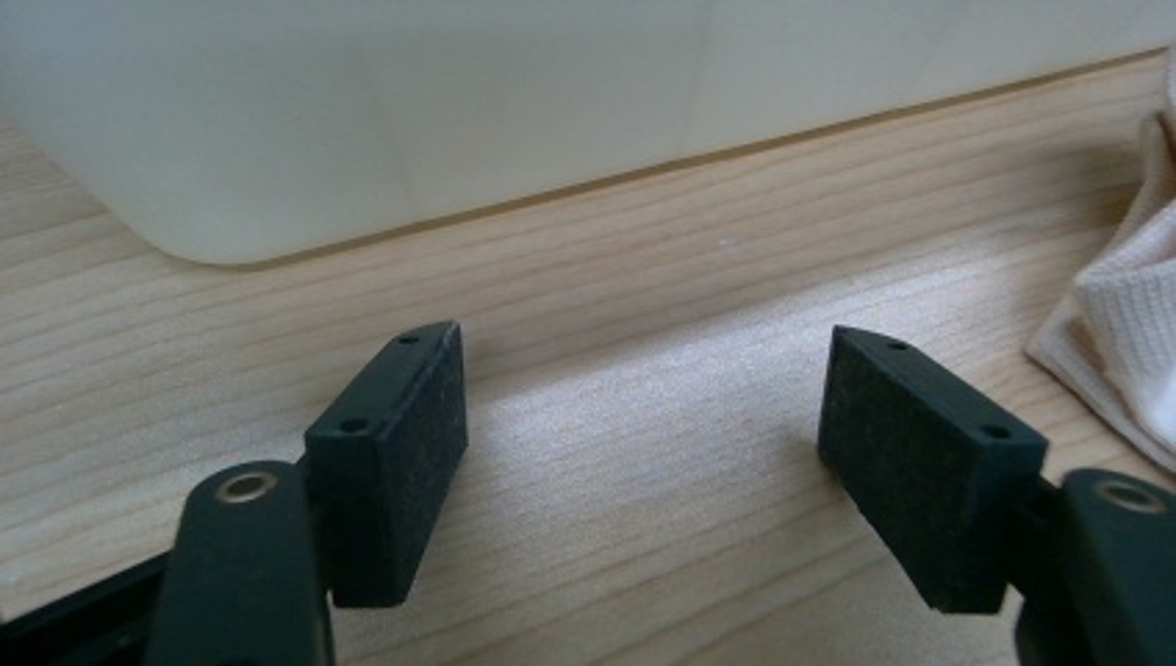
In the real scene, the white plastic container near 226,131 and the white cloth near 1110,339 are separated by 150 millimetres, point to point.
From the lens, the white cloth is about 103 millimetres away.
